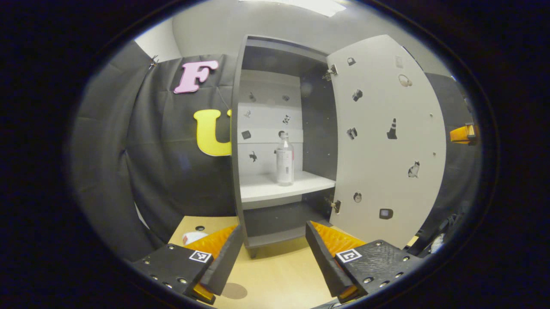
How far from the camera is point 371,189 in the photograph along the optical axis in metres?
0.341

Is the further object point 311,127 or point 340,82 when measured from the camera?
point 311,127

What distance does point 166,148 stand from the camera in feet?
2.077

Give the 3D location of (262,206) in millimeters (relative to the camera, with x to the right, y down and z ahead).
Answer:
(-66, 300, 680)

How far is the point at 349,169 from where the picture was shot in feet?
1.431

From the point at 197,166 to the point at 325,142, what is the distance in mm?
703

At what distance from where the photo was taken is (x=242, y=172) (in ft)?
2.145

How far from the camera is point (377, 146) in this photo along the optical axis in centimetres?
32.1

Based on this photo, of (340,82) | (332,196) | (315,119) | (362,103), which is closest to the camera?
(362,103)

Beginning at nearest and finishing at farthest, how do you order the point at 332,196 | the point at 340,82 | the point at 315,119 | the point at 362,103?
the point at 362,103 → the point at 340,82 → the point at 332,196 → the point at 315,119

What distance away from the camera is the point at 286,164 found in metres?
0.480

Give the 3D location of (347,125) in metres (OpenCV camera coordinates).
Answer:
(0.257, -0.121, 0.424)

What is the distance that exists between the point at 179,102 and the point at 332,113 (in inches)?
34.09

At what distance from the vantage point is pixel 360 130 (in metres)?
0.373

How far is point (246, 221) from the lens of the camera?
0.538 m

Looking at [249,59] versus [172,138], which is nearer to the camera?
[249,59]

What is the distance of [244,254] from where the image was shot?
441 millimetres

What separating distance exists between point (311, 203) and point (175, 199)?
82.6 centimetres

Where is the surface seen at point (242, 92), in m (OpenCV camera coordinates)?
(-0.158, -0.358, 0.605)

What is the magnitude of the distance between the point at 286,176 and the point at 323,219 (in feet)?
1.005

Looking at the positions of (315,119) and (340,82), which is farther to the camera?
(315,119)

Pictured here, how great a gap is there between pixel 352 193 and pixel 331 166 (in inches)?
6.31

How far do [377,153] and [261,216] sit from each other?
1.835 feet
